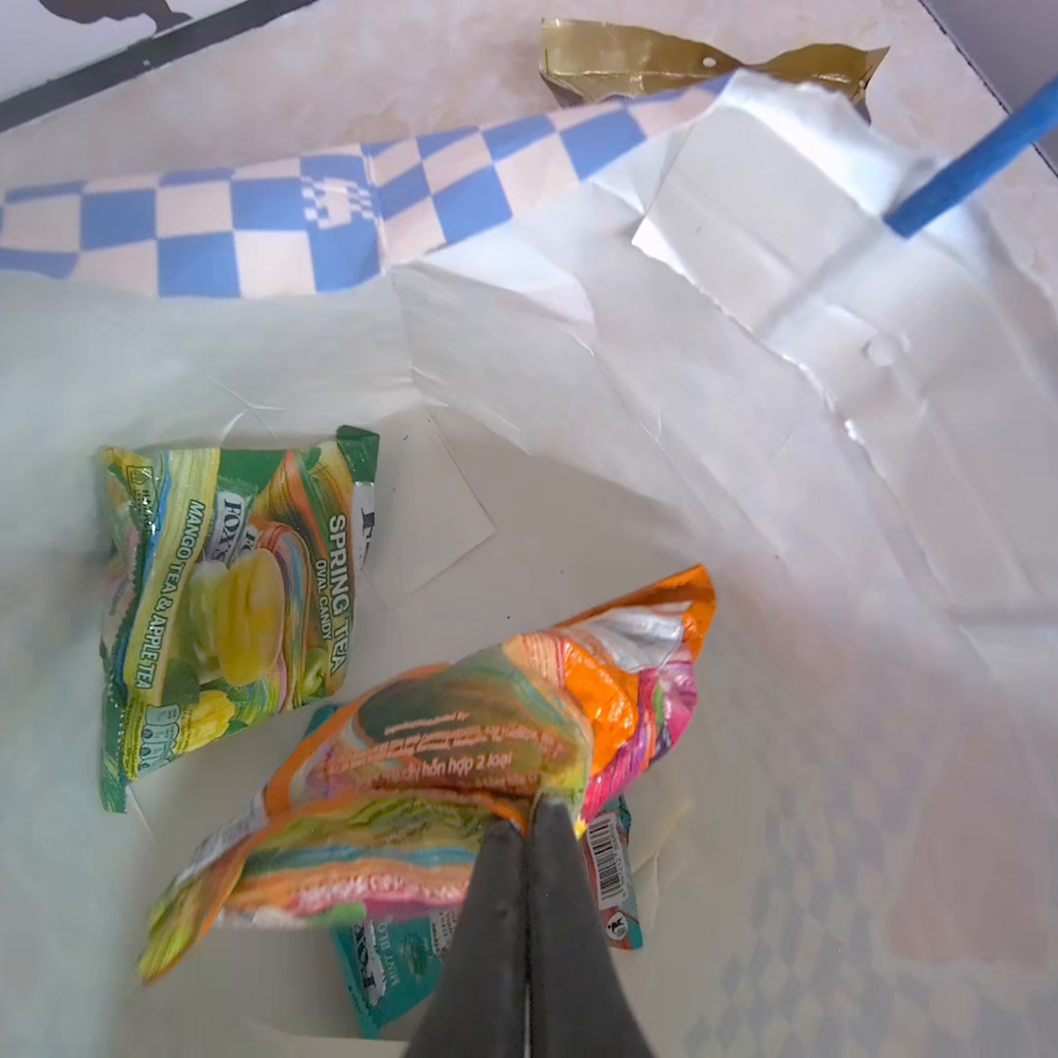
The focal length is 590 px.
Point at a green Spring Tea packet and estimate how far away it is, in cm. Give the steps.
Location: (224, 605)
Edges: (103, 620), (353, 620)
Size in pixels = 353 - 103 = 250 px
Actual size ~ 9.9 cm
Distance from the camera = focal length * actual size / size in pixels = 590 * 9.9 / 250 = 23.4 cm
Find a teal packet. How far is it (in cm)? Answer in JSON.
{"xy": [390, 962], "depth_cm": 26.9}
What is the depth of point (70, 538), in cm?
19.8
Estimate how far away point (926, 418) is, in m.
0.120
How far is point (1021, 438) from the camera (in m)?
0.107
